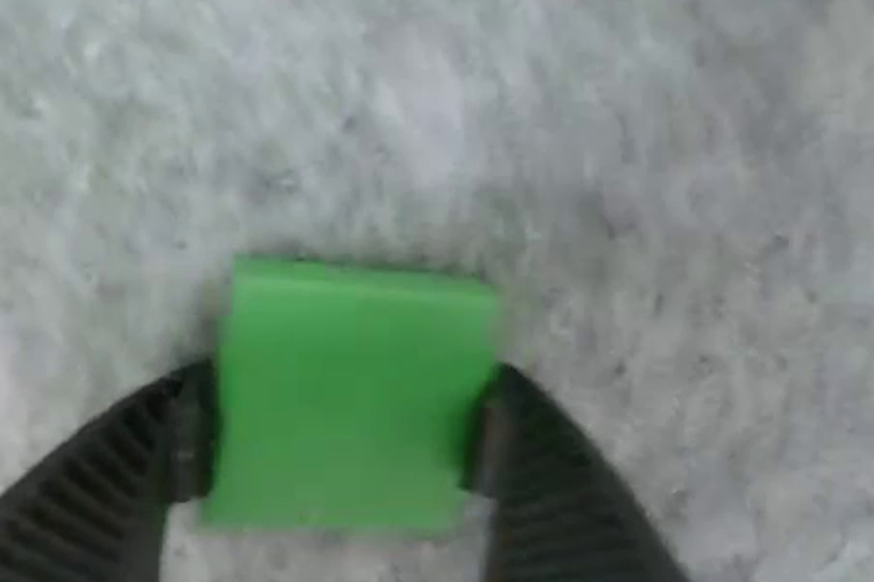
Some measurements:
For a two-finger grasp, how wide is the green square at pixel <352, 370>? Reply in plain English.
About 3 centimeters across.
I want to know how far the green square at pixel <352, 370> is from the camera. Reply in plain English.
11 centimeters or so.
